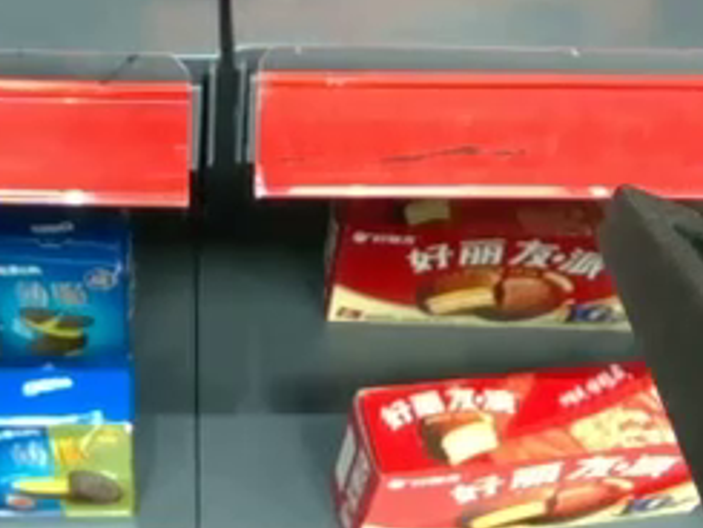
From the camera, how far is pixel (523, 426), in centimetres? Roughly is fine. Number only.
58
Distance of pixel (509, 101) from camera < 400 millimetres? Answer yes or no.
Yes
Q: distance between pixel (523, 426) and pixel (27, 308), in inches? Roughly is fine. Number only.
13
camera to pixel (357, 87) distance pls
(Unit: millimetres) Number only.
301
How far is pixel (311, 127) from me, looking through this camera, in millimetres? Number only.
307
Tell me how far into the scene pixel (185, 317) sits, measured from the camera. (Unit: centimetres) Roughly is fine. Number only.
71
